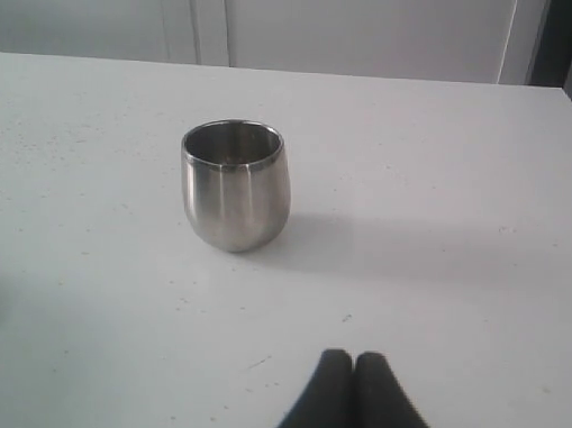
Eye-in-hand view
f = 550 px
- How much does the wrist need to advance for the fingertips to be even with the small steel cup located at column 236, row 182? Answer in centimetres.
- It's 24.4 centimetres.
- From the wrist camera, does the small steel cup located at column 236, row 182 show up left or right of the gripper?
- Left for the small steel cup located at column 236, row 182.
